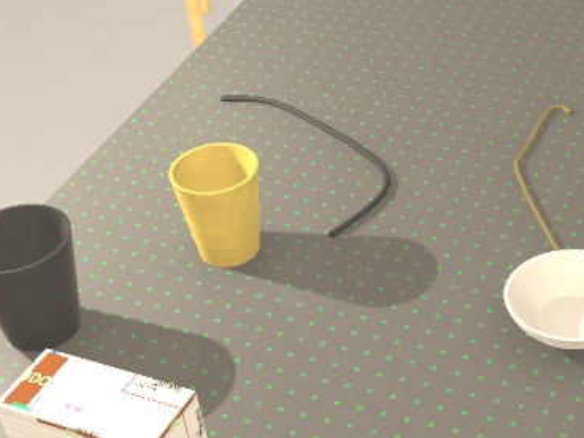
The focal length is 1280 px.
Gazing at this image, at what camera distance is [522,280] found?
3.390 ft

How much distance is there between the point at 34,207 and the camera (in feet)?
3.54

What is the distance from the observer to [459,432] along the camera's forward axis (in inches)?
37.05

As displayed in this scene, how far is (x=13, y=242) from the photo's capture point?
1.09 meters

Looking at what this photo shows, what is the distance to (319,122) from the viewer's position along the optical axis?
129.3cm

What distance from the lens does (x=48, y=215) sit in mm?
1078

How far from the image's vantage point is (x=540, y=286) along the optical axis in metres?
1.04

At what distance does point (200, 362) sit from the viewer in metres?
1.04
